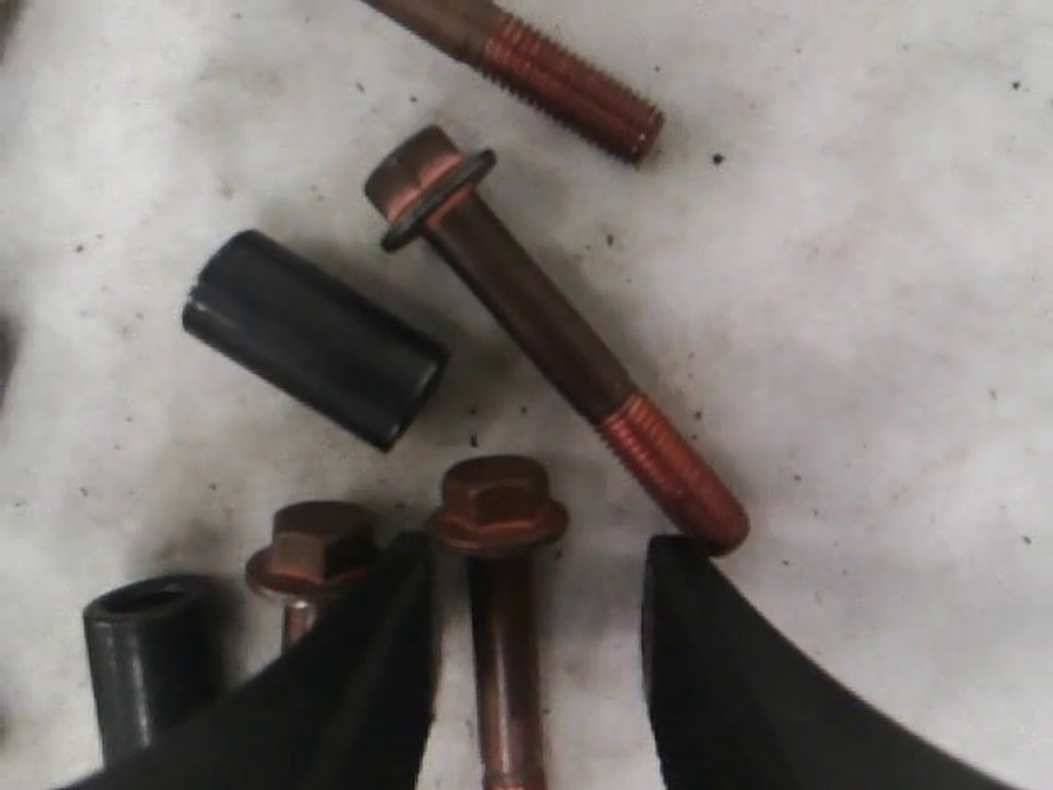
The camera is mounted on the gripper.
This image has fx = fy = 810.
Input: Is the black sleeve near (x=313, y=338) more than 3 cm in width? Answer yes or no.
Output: No.
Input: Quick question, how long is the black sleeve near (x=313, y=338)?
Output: Approximately 4 cm.
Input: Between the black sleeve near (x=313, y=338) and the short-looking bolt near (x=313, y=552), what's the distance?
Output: Approximately 3 cm.
